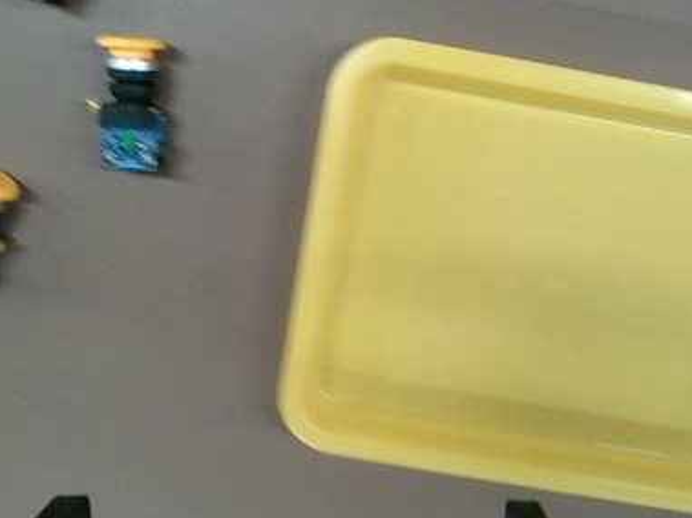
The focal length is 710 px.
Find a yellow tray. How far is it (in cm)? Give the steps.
Position in the image: (574, 281)
Edges: (545, 487), (617, 79)
Apparent span = sqrt((617 - 545)**2 + (487 - 79)**2) = 414 px
Real span ~ 26.5 cm
Distance = focal length * real span / apparent span = 710 * 26.5 / 414 = 45.4 cm
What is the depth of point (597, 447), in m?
0.490
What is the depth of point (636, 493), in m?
0.472
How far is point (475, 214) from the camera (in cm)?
45.2
